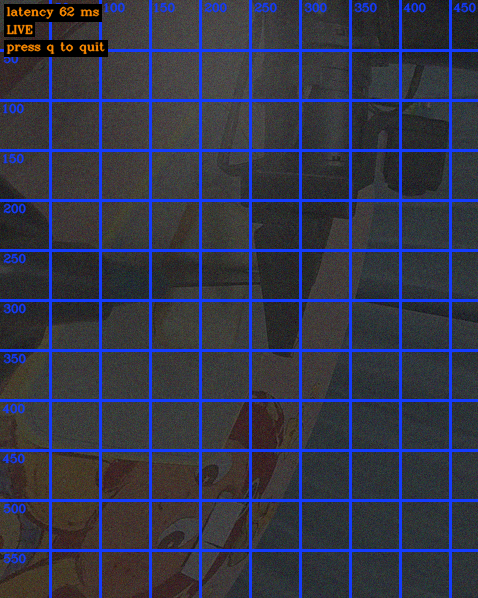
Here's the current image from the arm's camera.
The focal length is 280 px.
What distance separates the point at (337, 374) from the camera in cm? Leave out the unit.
98.3
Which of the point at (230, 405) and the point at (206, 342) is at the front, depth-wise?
point at (206, 342)
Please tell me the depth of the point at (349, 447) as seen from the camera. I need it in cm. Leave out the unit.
86.0
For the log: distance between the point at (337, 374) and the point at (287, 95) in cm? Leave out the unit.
99.3
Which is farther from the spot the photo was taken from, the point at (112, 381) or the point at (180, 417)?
point at (180, 417)
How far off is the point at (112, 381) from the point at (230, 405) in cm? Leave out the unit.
13.3
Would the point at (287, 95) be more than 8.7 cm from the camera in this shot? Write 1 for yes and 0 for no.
1
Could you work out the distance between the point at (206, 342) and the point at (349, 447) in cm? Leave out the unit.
89.2
